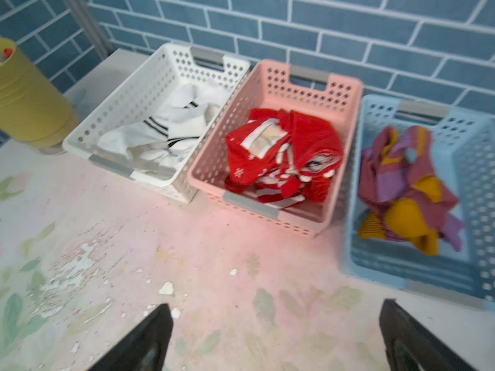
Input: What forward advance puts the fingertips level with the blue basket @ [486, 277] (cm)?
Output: About 15.6 cm along the axis.
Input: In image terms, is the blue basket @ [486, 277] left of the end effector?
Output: no
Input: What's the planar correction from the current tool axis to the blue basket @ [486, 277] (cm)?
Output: It's 30.6 cm right and 15.1 cm down.
